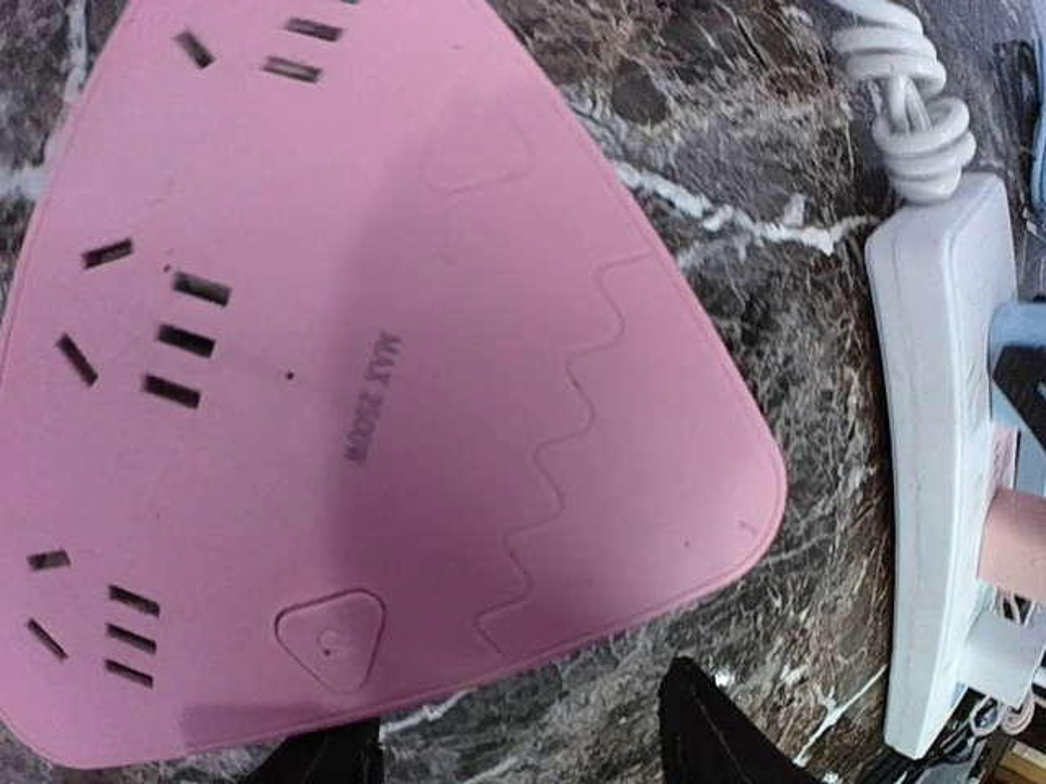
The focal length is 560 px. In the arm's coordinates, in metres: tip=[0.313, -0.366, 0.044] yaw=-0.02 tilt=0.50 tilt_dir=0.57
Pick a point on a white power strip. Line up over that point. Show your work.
White power strip: at (942, 276)
Where the gripper would land: (469, 619)
Gap right in the image: about 0.120 m
Gap up in the image: about 0.078 m
Image right, in the arm's axes = (cos(yaw), sin(yaw)) = (cos(-0.02), sin(-0.02)) = (1.000, -0.020)
Image up, in the arm's axes = (-sin(yaw), cos(yaw)) = (0.020, 1.000)
Move = gap right * image right + gap up * image up = 0.120 * (1.000, -0.020) + 0.078 * (0.020, 1.000) = (0.122, 0.076) m
New position = tip + move = (0.313, -0.366) + (0.122, 0.076) = (0.435, -0.290) m
Distance to move = sqrt(0.122^2 + 0.076^2) = 0.144 m
Lined up to begin with (within 0.02 m)? 0.144 >= 0.02, so no
